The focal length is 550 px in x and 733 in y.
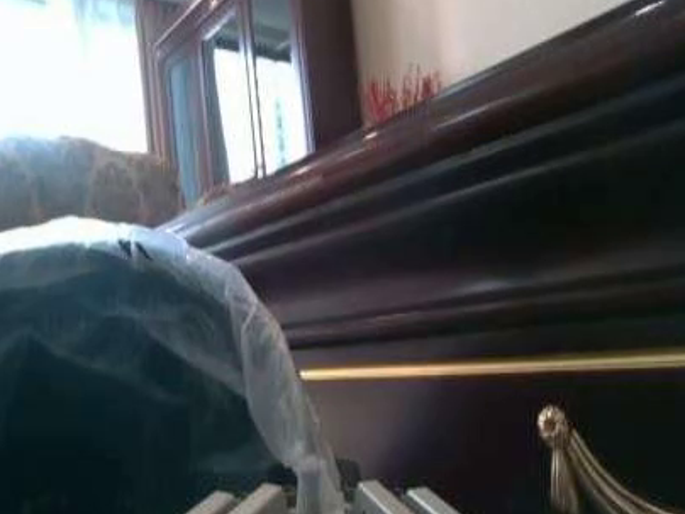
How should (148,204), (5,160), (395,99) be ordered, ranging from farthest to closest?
(395,99), (148,204), (5,160)

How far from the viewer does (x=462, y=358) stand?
1.087 feet

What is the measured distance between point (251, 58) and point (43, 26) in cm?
159.8

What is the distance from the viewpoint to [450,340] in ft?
1.105

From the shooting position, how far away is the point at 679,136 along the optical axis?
0.804 feet

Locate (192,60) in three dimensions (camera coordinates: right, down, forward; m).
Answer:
(-1.007, -0.978, 3.637)

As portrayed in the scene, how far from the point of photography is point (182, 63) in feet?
12.226

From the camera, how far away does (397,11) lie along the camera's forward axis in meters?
2.904

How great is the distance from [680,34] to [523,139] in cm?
6.8

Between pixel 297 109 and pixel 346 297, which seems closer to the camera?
pixel 346 297

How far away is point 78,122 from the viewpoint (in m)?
3.548

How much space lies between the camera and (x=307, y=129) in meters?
2.796

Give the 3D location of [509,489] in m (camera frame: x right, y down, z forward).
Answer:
(0.090, 0.096, 0.313)

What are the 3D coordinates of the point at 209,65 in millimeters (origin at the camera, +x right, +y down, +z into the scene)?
(-870, -925, 3546)

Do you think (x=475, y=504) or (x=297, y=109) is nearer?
(x=475, y=504)

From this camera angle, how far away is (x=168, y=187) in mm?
1929

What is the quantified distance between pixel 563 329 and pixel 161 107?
3.956 meters

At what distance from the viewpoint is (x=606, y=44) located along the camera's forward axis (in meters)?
0.247

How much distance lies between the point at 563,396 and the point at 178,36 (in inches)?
149.62

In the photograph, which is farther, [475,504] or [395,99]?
[395,99]

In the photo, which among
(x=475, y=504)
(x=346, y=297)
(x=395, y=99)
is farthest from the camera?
(x=395, y=99)

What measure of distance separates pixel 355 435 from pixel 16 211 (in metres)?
1.491

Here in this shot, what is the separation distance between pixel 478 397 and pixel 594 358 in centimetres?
6.4
